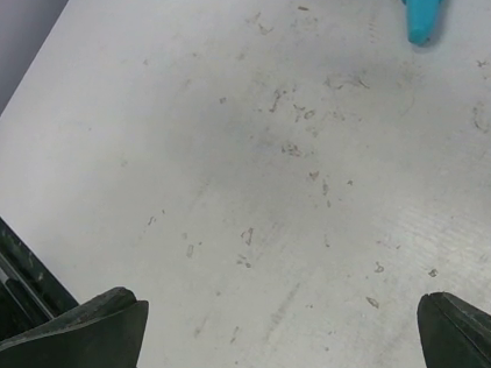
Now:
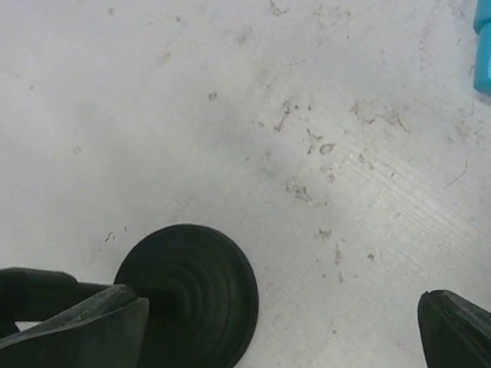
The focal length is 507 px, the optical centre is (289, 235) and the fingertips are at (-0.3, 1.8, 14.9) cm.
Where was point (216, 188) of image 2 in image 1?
[229, 163]
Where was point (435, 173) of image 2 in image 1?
[391, 110]
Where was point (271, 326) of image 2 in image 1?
[279, 254]
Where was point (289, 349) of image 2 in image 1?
[294, 268]
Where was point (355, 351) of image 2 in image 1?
[346, 256]
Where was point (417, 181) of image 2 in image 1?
[378, 119]
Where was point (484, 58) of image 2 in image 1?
[410, 17]
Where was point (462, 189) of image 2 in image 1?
[412, 116]
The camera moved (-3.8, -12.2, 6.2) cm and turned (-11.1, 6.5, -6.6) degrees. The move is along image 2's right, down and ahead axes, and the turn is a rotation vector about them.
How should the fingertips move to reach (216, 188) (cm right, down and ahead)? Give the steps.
In image 1: (229, 163)
Lens distortion: small
Corrected for the turn = (229, 163) rotated by (11.1, -6.5, 6.6) degrees = (180, 46)
Disparity in y = 46 − 188 = -142 px
Pixels from centre = 46 − 235 = -189 px
Depth = (focal length × move down − pixels from centre × move ahead) ÷ disparity = (507 × (-12.2) − (-189) × 6.2) ÷ (-142) = (-6185.4 − (-1171.8)) ÷ (-142) = -5013.6 ÷ (-142) = 35.3 cm
Right of the camera = (x − centre x) × depth ÷ focal length = (216 − 289) × 35.3 ÷ 507 = -5.1 cm
Down from the camera = (y − centre y) × depth ÷ focal length = (188 − 235) × 35.3 ÷ 507 = -3.3 cm
Offset = (right, down, depth) − fingertips = (-5.1, -3.3, 35.3) − (-0.3, 1.8, 14.9) = (-4.8, -5.1, 20.4) cm
Between the fingers? no
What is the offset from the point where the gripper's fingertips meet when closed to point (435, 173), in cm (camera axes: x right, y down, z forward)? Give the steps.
In image 1: (391, 110)
Lens distortion: small
Corrected for the turn = (391, 110) rotated by (11.1, -6.5, 6.6) degrees = (357, 13)
Disparity in y = 13 − 173 = -160 px
Pixels from centre = 13 − 235 = -222 px
Depth = (focal length × move down − pixels from centre × move ahead) ÷ disparity = (507 × (-12.2) − (-222) × 6.2) ÷ (-160) = (-6185.4 − (-1376.4)) ÷ (-160) = -4809 ÷ (-160) = 30.1 cm
Right of the camera = (x − centre x) × depth ÷ focal length = (435 − 289) × 30.1 ÷ 507 = 8.7 cm
Down from the camera = (y − centre y) × depth ÷ focal length = (173 − 235) × 30.1 ÷ 507 = -3.7 cm
Offset = (right, down, depth) − fingertips = (8.7, -3.7, 30.1) − (-0.3, 1.8, 14.9) = (9.0, -5.5, 15.2) cm
Between the fingers? no
